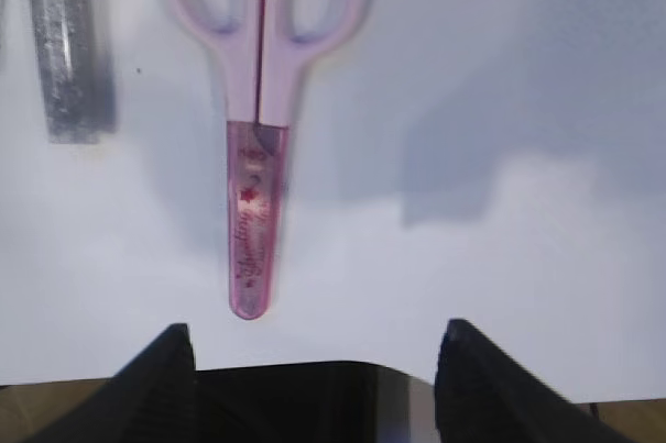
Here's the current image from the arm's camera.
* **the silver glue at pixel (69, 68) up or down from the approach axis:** up
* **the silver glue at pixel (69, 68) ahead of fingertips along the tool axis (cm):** 6.2
